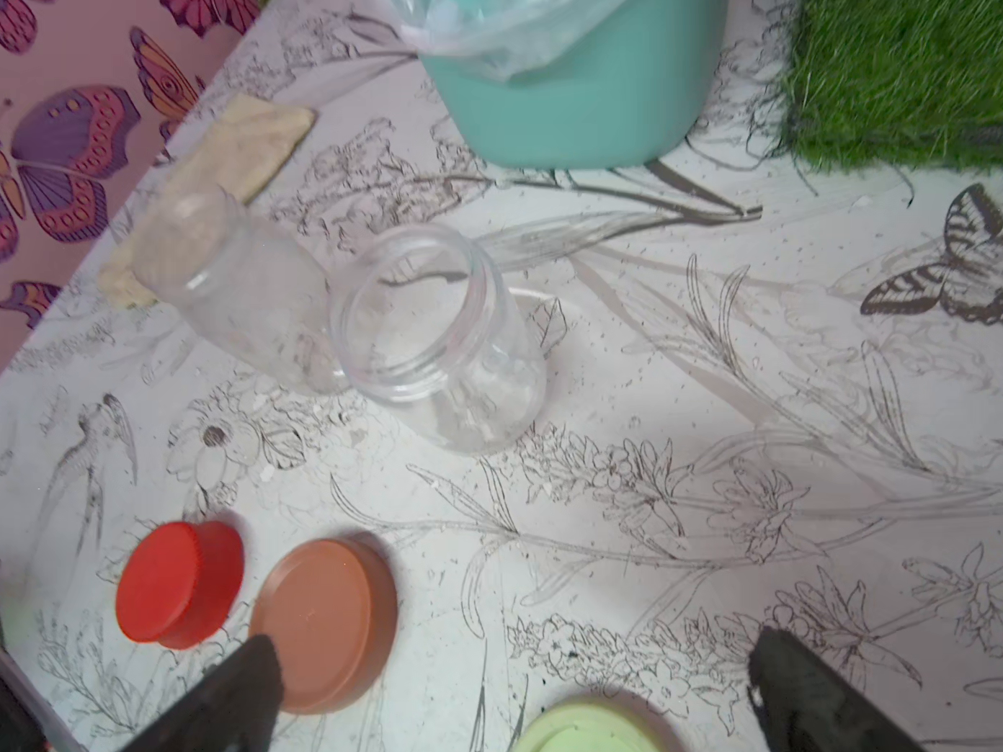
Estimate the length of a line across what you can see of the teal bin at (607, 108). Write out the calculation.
Physical size ≈ 17.2 cm
Edge pixels: (463, 136), (722, 36)
Size in pixels = √((722 - 463)² + (136 - 36)²) = 278 px
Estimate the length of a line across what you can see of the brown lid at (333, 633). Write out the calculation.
Physical size ≈ 8.2 cm
Edge pixels: (297, 548), (359, 695)
Size in pixels = √((359 - 297)² + (695 - 548)²) = 160 px
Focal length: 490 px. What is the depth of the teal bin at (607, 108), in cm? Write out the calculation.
Distance from the camera = focal length · physical size / size in pixels = 490 · 17.2 / 278 = 30.3 cm
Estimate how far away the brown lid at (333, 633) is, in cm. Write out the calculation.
Distance from the camera = focal length · physical size / size in pixels = 490 · 8.2 / 160 = 25.1 cm
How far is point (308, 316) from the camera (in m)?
0.294
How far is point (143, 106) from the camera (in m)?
0.612
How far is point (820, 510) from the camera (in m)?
0.223
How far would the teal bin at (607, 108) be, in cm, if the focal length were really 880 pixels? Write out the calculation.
Distance from the camera = focal length · physical size / size in pixels = 880 · 17.2 / 278 = 54.4 cm
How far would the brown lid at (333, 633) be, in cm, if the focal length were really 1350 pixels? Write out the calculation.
Distance from the camera = focal length · physical size / size in pixels = 1350 · 8.2 / 160 = 69.2 cm
